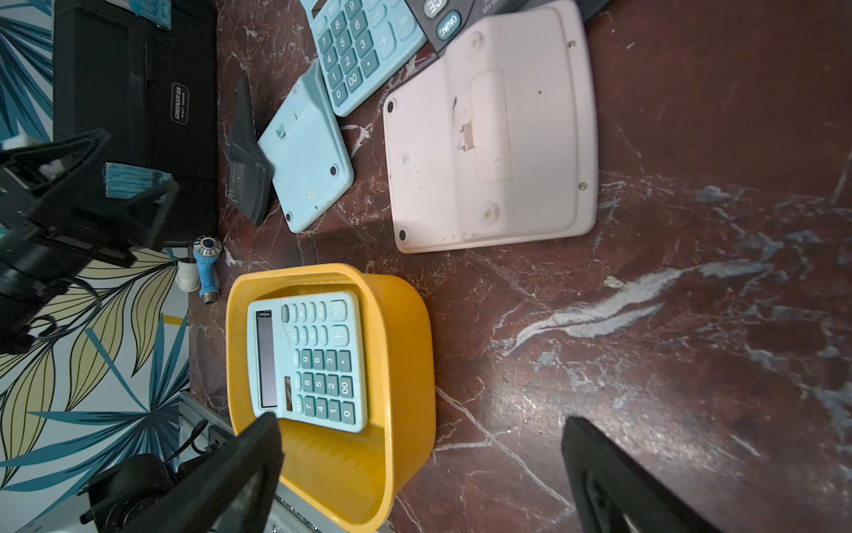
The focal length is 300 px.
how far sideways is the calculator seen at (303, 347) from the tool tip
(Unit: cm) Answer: Left: 11.9 cm
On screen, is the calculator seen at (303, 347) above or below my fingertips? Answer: Above
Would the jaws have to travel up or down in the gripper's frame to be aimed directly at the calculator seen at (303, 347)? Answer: Down
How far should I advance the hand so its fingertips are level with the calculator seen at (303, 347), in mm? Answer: 171 mm
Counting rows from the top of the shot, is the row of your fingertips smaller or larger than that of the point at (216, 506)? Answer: Smaller
